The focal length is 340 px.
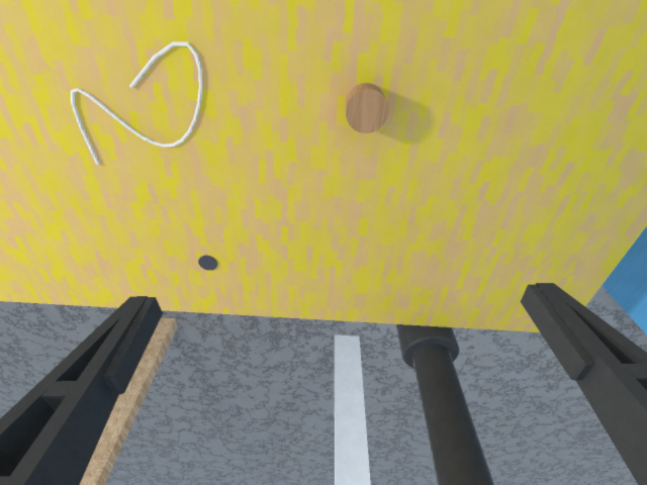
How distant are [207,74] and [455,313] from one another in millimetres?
449

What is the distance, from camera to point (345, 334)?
6.468 ft

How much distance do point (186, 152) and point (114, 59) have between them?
0.100 m

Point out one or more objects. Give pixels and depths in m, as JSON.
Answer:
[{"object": "cylinder", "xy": [366, 108], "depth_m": 0.312}, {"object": "coin", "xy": [207, 263], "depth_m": 0.460}]

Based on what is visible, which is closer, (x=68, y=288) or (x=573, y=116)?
(x=573, y=116)

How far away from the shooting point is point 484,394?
7.599ft

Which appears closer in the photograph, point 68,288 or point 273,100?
point 273,100

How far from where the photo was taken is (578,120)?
34.0 centimetres

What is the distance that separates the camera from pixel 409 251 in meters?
0.442

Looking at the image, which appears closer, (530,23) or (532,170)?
(530,23)

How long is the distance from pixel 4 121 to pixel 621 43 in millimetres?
597

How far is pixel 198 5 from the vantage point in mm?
290

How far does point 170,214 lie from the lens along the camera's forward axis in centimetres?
41.7

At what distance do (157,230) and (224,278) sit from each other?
0.108 m

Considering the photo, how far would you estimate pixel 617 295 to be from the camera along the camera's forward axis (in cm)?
61.7

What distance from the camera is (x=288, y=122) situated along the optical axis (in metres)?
0.347

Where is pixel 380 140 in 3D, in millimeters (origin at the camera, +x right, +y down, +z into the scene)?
(60, -106, 356)

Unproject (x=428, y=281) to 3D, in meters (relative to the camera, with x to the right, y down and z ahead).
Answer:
(0.145, 0.054, 0.473)
